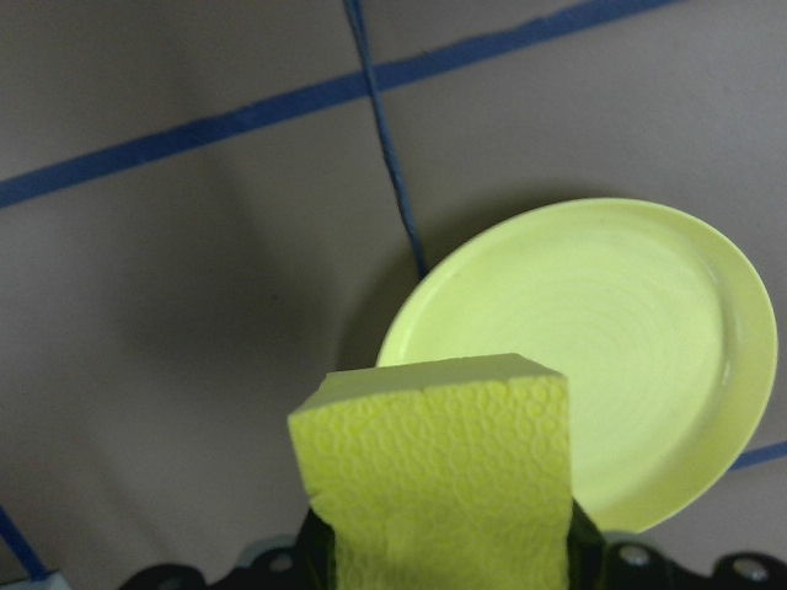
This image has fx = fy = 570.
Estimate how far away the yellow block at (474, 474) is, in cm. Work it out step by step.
Real size ≈ 5.9 cm
Edges: (304, 483), (569, 470)
Size in pixels = √((569 - 304)² + (483 - 470)²) = 265 px
Distance from the camera = focal length · real size / size in pixels = 570 · 5.9 / 265 = 12.7 cm
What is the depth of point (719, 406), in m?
0.286
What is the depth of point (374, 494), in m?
0.128
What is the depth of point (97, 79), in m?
0.216
